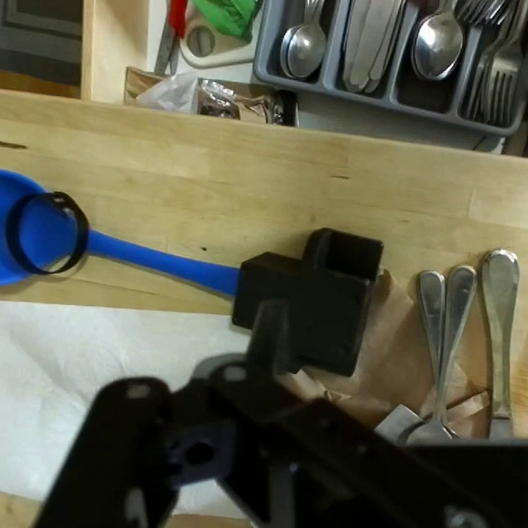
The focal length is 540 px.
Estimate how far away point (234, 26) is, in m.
0.508
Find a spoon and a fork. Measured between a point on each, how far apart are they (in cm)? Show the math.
Spoon: at (439, 34), depth ≈ 48.4 cm
Fork: at (508, 57), depth ≈ 48.8 cm
Difference in the image plane ≈ 6.6 cm
Depth difference = 48.8 - 48.4 = 0.4 cm
Distance = sqrt(difference in the image plane^2 + depth difference^2) = sqrt(6.6^2 + 0.4^2) = 6.6 cm
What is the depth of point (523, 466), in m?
0.090
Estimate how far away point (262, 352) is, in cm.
12.7
